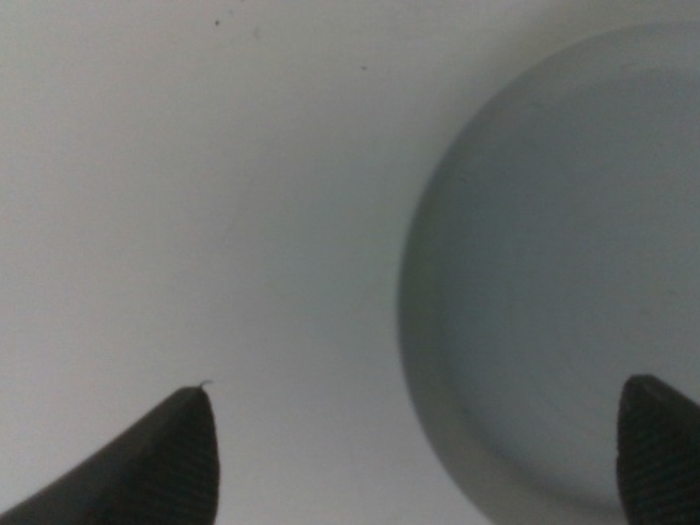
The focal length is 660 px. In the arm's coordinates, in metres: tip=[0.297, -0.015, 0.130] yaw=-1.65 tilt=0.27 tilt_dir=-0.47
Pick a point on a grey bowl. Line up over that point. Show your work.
Grey bowl: pixel (656, 263)
Where the gripper would land: (373, 315)
Gap right in the image ≈ 0.099 m
Gap up in the image ≈ 0.015 m
Image right, in the arm's axes = (cos(yaw), sin(yaw)) = (cos(-1.65), sin(-1.65)) = (-0.079, -0.997)
Image up, in the arm's axes = (-sin(yaw), cos(yaw)) = (0.997, -0.079)
Move = gap right × image right + gap up × image up = 0.099 × (-0.079, -0.997) + 0.015 × (0.997, -0.079) = (0.007, -0.100) m
Target = tip + move = (0.297, -0.015) + (0.007, -0.100) = (0.304, -0.115) m
Length of the move = √(0.007² + (-0.100)²) = 0.100 m
Lined up before the move (within 0.02 m)? 0.100 ≥ 0.02, so no
